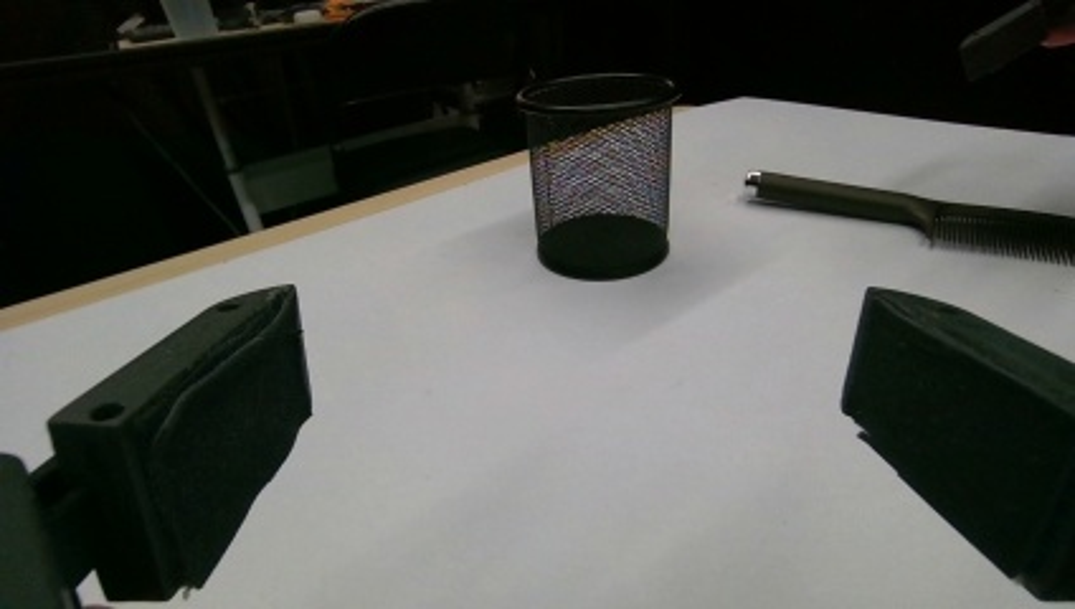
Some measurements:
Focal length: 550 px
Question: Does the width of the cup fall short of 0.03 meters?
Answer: No.

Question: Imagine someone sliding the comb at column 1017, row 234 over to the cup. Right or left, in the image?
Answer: left

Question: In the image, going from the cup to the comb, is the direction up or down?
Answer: down

